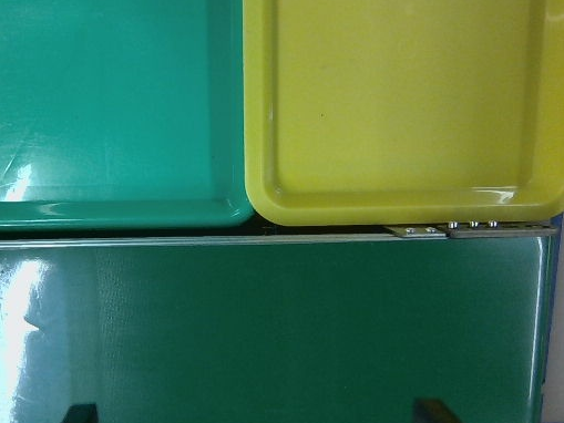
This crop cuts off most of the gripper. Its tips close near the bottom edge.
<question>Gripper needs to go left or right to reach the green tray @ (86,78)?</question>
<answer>left</answer>
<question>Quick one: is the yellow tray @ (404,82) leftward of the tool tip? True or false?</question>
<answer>false</answer>
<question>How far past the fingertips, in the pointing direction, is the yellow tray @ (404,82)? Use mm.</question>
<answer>around 272mm</answer>
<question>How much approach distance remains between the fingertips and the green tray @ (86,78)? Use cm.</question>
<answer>around 27cm</answer>
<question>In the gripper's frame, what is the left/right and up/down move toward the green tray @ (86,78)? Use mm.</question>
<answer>115mm to the left / 149mm up</answer>
